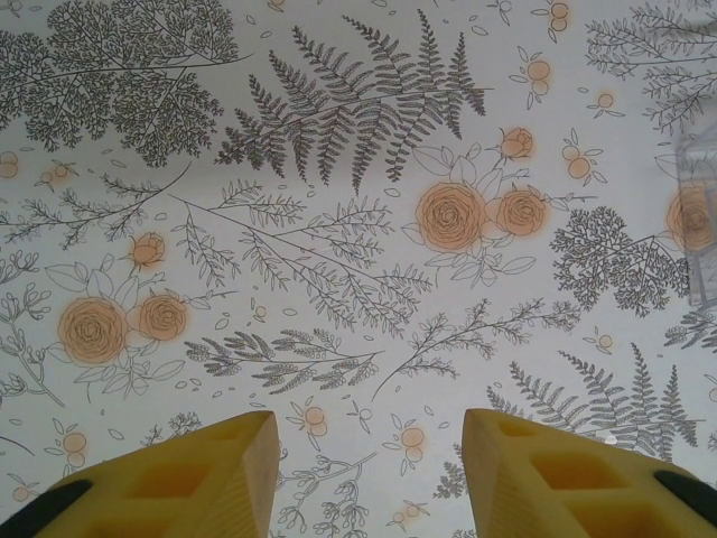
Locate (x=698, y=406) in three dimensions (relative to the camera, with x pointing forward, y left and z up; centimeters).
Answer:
(25.5, -19.8, -8.0)

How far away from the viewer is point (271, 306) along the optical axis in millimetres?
251

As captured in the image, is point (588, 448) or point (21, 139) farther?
point (21, 139)

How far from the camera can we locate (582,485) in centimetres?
7.1

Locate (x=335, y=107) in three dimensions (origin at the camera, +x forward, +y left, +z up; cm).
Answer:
(25.1, 1.5, 9.4)

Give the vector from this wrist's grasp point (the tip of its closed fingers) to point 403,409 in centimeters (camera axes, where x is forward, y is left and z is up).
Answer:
(15.9, -2.2, -4.7)

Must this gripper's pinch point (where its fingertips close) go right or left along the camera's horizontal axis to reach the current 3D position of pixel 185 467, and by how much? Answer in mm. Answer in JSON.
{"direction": "left", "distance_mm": 31}

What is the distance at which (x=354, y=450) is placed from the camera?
252 millimetres

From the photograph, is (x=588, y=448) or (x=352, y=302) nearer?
(x=588, y=448)

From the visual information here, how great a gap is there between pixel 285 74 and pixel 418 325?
0.164m

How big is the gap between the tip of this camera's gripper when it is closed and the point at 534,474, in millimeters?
39

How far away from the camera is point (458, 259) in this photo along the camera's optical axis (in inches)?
9.94

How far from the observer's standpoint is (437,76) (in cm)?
25.2

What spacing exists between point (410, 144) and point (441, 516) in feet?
0.713

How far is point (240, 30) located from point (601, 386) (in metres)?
0.295

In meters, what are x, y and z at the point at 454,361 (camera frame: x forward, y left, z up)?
(0.253, -0.053, -0.053)

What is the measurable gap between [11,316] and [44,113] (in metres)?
0.119

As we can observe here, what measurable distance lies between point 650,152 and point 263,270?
0.773ft

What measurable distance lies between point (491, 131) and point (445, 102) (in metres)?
0.032

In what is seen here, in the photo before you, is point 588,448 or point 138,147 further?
point 138,147

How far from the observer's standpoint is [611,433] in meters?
0.254

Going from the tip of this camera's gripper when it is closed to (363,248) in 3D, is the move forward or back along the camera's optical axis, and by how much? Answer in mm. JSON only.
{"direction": "forward", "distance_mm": 158}

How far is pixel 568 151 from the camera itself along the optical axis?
0.253 metres

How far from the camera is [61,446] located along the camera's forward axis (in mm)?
250

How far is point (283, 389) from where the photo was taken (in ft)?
0.826
